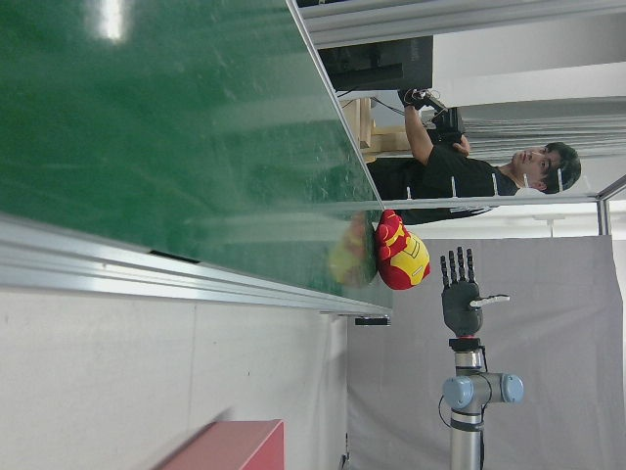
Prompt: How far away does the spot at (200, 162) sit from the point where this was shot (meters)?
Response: 0.236 m

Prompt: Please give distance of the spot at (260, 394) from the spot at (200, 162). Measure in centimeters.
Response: 71.1 cm

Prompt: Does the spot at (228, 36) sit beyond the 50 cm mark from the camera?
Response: No

